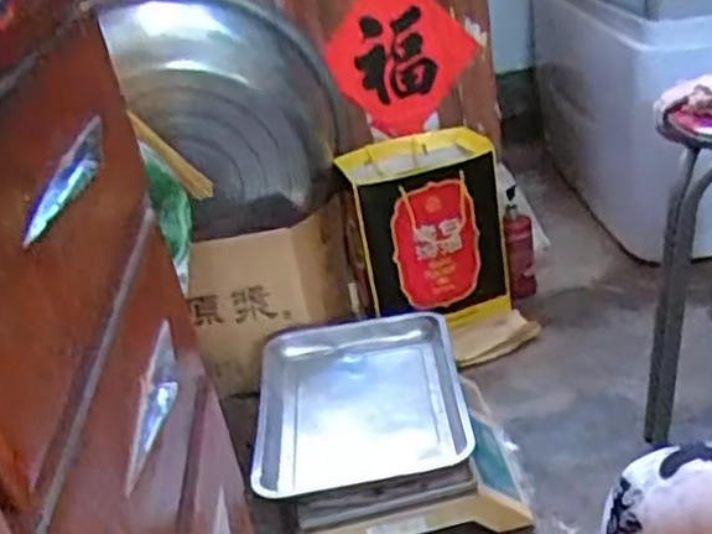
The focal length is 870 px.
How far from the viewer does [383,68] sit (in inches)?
64.45

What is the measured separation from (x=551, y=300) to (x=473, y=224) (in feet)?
0.704

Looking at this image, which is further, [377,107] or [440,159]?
[377,107]

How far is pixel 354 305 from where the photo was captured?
1.493m

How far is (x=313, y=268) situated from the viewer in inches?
56.05

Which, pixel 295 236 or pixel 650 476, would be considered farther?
pixel 295 236

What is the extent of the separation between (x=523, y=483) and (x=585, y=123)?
979 millimetres

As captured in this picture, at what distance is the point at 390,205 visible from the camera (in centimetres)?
142.3

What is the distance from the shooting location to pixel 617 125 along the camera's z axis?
1.914 m

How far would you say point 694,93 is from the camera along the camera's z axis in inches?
41.56

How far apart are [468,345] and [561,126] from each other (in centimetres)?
68.5

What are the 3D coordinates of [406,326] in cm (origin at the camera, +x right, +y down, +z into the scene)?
(7.9, 9.1, 132.4)

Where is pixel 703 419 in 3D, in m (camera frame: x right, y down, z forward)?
(0.516, 0.225, 1.238)

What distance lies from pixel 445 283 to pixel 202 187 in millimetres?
463

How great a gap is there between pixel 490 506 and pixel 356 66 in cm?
88.0

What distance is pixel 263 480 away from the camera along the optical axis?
1057 millimetres

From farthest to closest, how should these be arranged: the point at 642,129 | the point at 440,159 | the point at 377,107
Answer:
the point at 642,129
the point at 377,107
the point at 440,159

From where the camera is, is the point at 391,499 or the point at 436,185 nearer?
the point at 391,499

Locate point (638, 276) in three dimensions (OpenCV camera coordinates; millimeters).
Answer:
(519, 18, 1563)

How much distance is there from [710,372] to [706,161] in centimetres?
41.1

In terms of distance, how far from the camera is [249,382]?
1.468 metres

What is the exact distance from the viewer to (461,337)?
146.9 cm

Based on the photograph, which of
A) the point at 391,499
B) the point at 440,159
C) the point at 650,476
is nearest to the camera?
the point at 650,476
